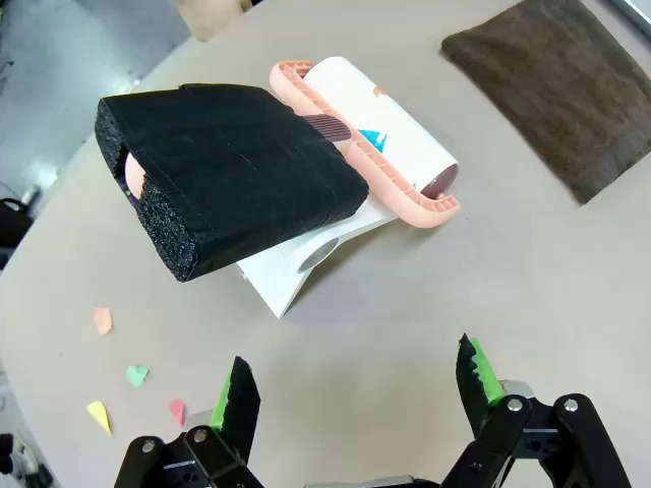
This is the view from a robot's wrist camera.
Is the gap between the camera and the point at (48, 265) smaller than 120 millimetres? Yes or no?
No
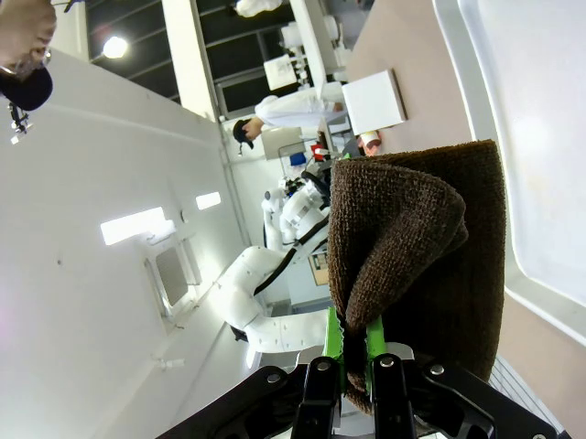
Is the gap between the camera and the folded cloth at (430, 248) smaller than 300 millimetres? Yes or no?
Yes
